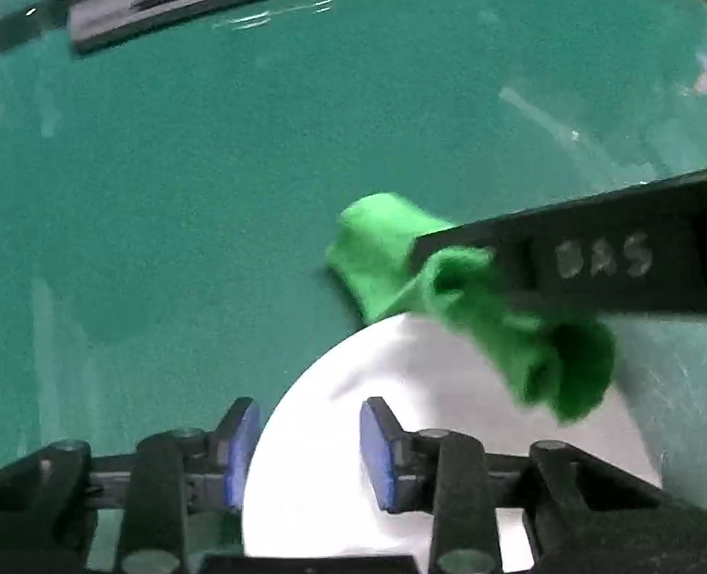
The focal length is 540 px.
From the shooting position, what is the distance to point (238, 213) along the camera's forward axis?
0.231 meters

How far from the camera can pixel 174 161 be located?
246 mm

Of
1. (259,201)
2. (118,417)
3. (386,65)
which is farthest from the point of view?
(386,65)

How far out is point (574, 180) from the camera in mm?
242

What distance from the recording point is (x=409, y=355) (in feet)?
0.494

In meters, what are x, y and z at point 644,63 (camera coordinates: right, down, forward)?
(0.190, -0.142, 0.292)

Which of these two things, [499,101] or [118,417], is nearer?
[118,417]

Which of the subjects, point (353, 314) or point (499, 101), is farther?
point (499, 101)

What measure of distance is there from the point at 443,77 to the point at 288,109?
8.7cm

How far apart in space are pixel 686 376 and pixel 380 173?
0.534 ft

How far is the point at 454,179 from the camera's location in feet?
0.791

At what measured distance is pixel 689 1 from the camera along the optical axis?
34.1 cm

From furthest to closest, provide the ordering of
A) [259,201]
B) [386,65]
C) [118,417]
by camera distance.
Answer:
[386,65]
[259,201]
[118,417]

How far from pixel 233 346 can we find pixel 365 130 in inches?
4.86

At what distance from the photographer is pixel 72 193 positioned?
0.238 meters

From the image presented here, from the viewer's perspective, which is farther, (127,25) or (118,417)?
(127,25)

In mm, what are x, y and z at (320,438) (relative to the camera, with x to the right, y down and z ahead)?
(-8, 40, 137)

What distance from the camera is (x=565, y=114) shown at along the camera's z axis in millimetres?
264

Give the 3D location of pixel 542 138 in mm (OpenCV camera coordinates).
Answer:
(96, -74, 255)

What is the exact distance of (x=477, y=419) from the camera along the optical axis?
0.153 meters

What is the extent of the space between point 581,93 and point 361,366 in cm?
22.2

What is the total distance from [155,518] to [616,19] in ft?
1.302

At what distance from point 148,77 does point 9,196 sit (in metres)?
0.104
